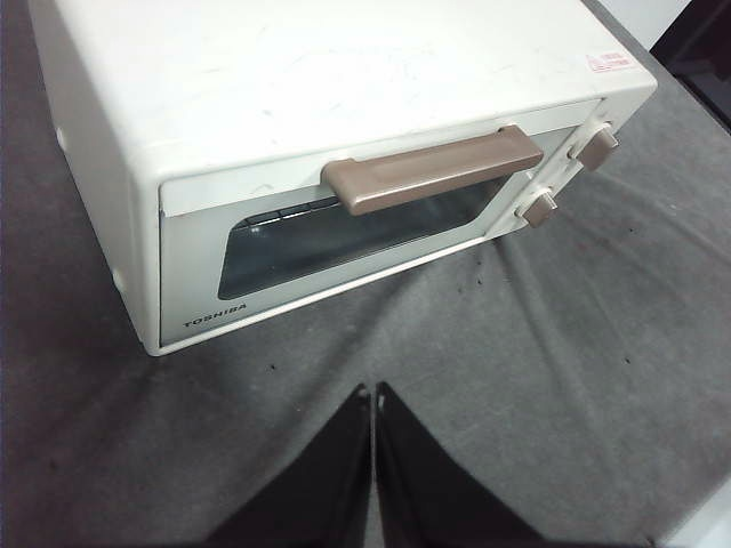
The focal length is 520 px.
1. Of the two, the spot at <138, 251> and the spot at <217, 393>, which is closest to the camera?
the spot at <138, 251>
2. Distance between the spot at <265, 94> and the spot at <217, 393> please
Roughly is fine.
roughly 22 cm
3. what depth is the spot at <265, 94> at
Roughly is fine.
roughly 23 cm
4. From where this photo was taken, how far away is the spot at <637, 169>? Roughly is fine.
roughly 71 cm
5. What's the straight distance from the spot at <420, 135> over to the spot at <637, 169>? Roughly is fine.
roughly 56 cm
6. Does the gap between the lens and the spot at <155, 77> exceed 15 cm? Yes or no?
yes
7. Measure the straight-line distance from the spot at <353, 169> to the spot at <138, 251>. Roughly is fine.
roughly 11 cm
